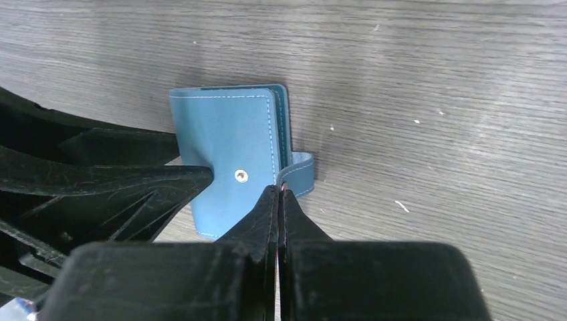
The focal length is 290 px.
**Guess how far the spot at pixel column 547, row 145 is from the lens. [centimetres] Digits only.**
13.4

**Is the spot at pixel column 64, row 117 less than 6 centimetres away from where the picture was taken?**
no

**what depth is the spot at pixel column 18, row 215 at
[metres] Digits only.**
0.111

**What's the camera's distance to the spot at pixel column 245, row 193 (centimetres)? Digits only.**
18.3

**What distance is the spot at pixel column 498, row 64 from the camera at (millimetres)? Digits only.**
130

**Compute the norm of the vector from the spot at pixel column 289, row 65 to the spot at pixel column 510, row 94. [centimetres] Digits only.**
10.9

